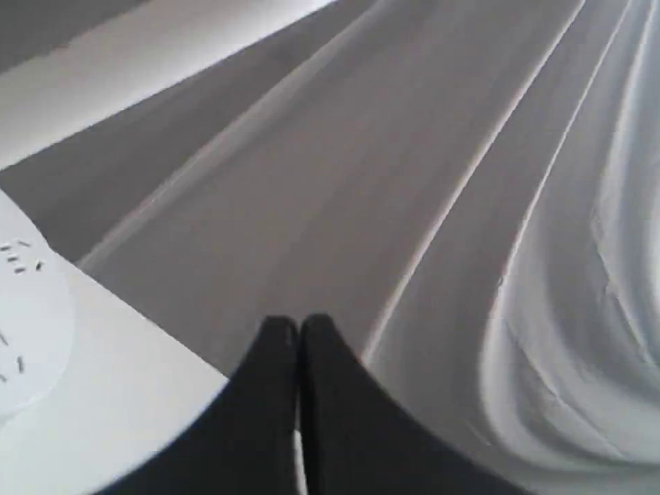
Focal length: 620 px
Input: How far into the scene is the spot at pixel (488, 214), counting from the camera?
Output: 1.39 metres
Input: For this image, determine the depth of the spot at pixel (9, 441).
Output: 0.27 metres
Input: Depth to the spot at pixel (582, 445), please.
Output: 2.02 metres
Input: What's the range from the camera to the spot at pixel (401, 34)?
Output: 1.10 metres
Input: Estimate the camera's range to the spot at pixel (625, 115).
Output: 1.37 metres
Input: Can you tell how far the spot at pixel (48, 463) is from the camera?
Output: 0.28 metres
